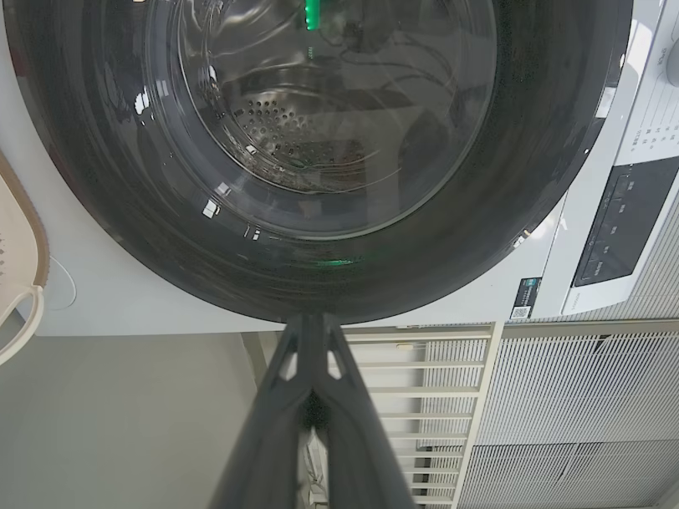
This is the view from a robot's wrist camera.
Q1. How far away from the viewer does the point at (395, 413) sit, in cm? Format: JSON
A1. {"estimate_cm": 212.3}

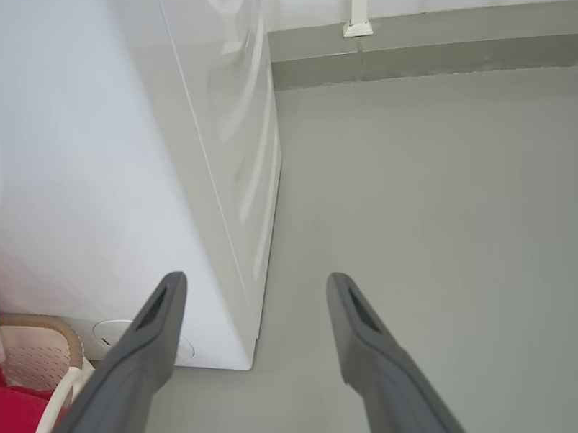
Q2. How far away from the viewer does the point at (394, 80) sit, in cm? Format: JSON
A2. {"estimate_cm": 100.9}

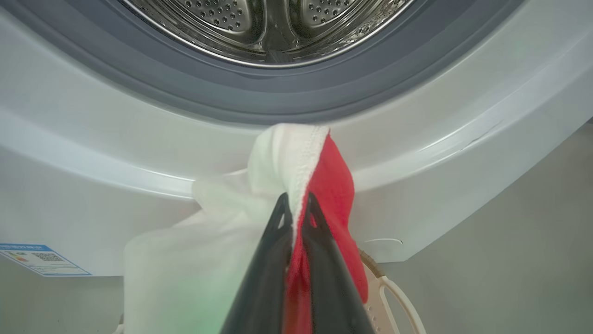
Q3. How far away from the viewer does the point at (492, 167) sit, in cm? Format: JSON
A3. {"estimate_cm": 20.5}

